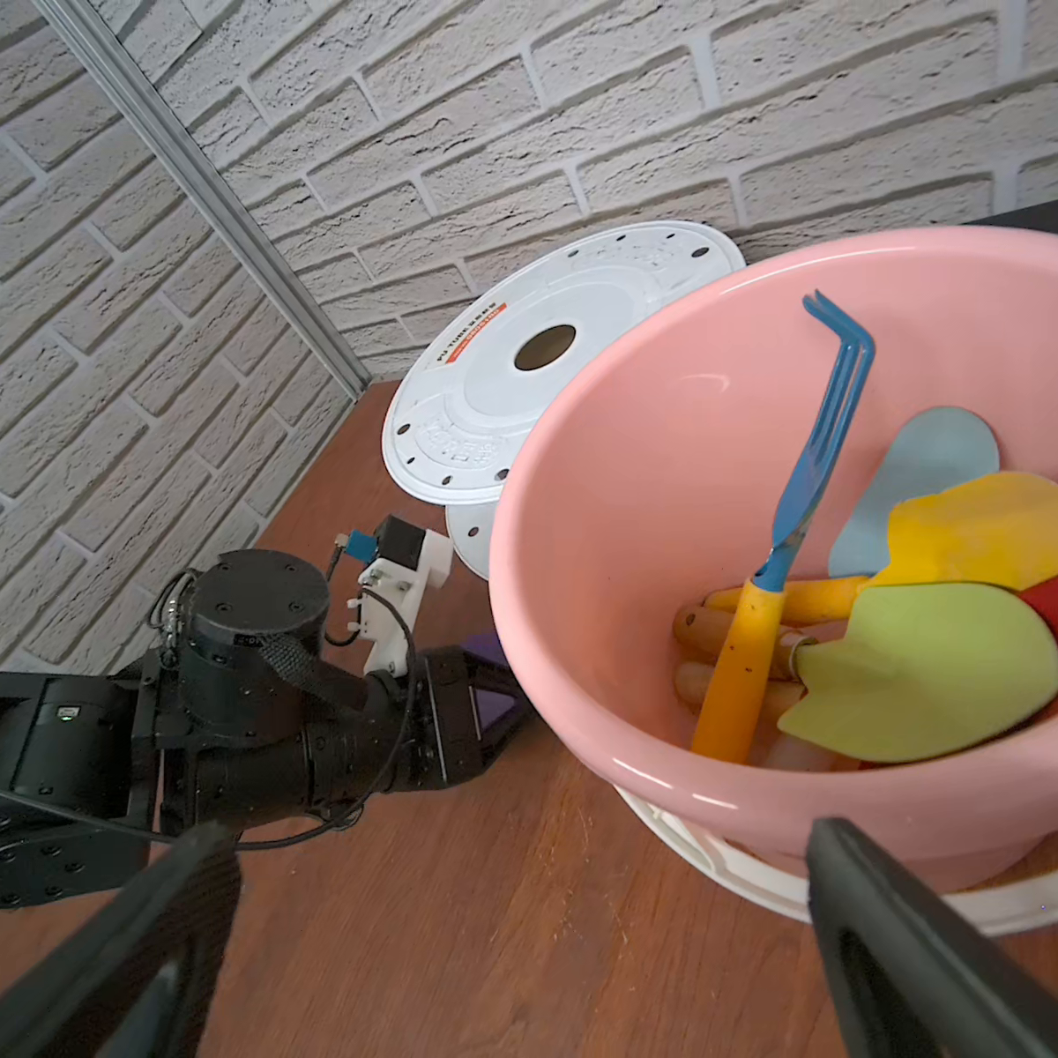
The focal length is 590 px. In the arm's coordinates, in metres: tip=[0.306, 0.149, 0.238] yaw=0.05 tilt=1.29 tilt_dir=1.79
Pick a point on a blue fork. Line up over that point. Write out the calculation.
Blue fork: pixel (817, 432)
Spot straight below the gripper: (803, 1035)
Error right in the image: about 0.081 m
Error up in the image: about 0.165 m
Image right, in the arm's axes = (cos(yaw), sin(yaw)) = (cos(0.05), sin(0.05)) = (0.999, 0.050)
Image up, in the arm's axes = (-sin(yaw), cos(yaw)) = (-0.050, 0.999)
Move = error right * image right + error up * image up = 0.081 * (0.999, 0.050) + 0.165 * (-0.050, 0.999) = (0.073, 0.169) m
Target = tip + move = (0.306, 0.149) + (0.073, 0.169) = (0.379, 0.318) m
Distance to move = sqrt(0.073^2 + 0.169^2) = 0.184 m
Lined up already (within 0.02 m)? 0.184 >= 0.02, so no
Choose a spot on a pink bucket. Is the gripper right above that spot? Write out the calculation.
Pink bucket: pixel (620, 477)
Spot straight below the gripper: (803, 1035)
Error right in the image: about -0.003 m
Error up in the image: about 0.181 m
Image right, in the arm's axes = (cos(yaw), sin(yaw)) = (cos(0.05), sin(0.05)) = (0.999, 0.050)
Image up, in the arm's axes = (-sin(yaw), cos(yaw)) = (-0.050, 0.999)
Move = error right * image right + error up * image up = -0.003 * (0.999, 0.050) + 0.181 * (-0.050, 0.999) = (-0.012, 0.181) m
Target = tip + move = (0.306, 0.149) + (-0.012, 0.181) = (0.294, 0.330) m
Distance to move = sqrt((-0.012)^2 + 0.181^2) = 0.181 m
Lined up (within 0.02 m)? 0.181 >= 0.02, so no
